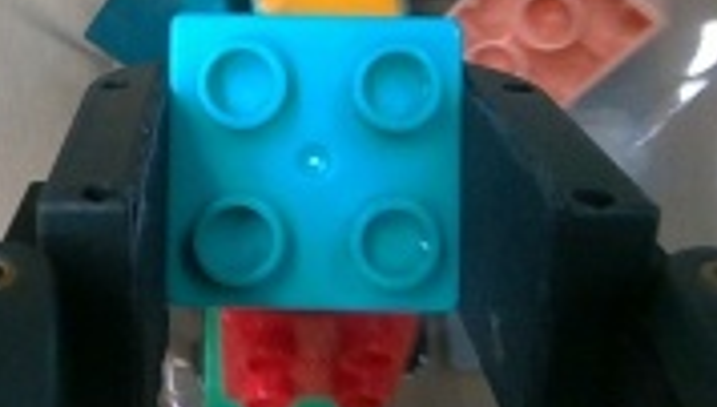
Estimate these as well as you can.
Estimate depth: the spot at pixel [666, 368]. (in cm)
7.4cm
Tell me which of the spot at pixel [662, 14] and the spot at pixel [678, 195] sits nearer to the lens.
the spot at pixel [662, 14]
What's the length of the vector from the spot at pixel [34, 356] to the spot at pixel [666, 368]? (in cm)
4.8cm
What is the depth value of the spot at pixel [489, 42]? (in cm)
19.2cm
